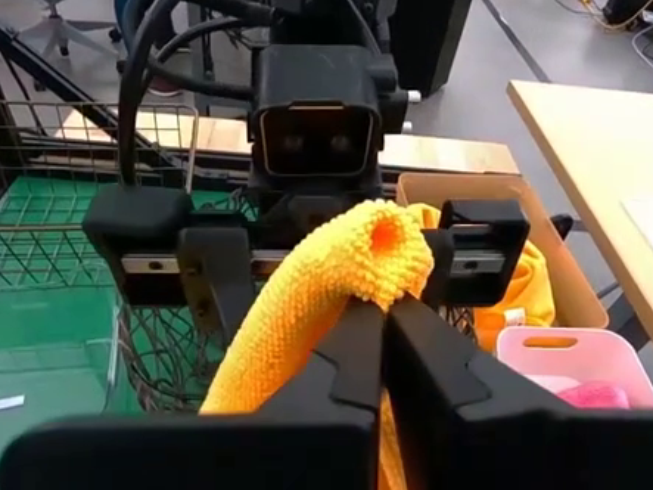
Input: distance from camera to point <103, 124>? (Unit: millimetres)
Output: 607 mm.
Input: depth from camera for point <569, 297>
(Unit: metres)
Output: Its depth is about 0.563 m.
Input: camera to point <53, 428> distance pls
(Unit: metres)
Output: 0.034 m or so.
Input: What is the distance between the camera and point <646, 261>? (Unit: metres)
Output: 0.648 m, roughly.
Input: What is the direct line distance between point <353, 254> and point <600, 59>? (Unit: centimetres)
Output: Around 445.4 cm.
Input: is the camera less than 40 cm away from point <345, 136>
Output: yes
